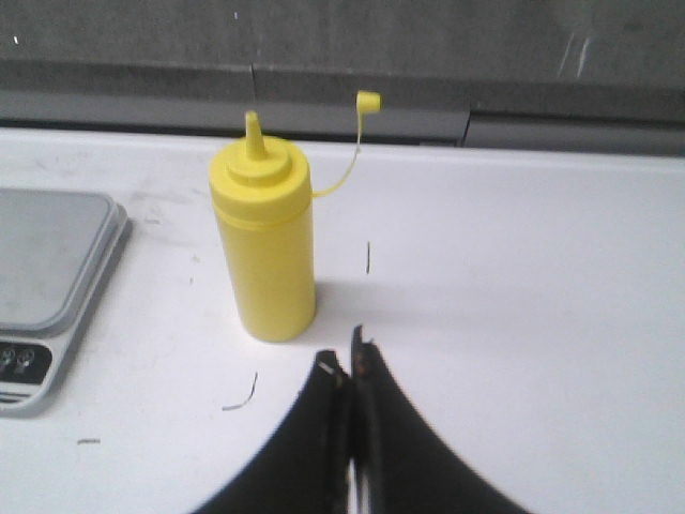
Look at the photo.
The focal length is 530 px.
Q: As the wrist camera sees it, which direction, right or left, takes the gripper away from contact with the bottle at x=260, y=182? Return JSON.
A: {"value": "right"}
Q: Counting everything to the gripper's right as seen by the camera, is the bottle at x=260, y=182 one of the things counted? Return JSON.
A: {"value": "no"}
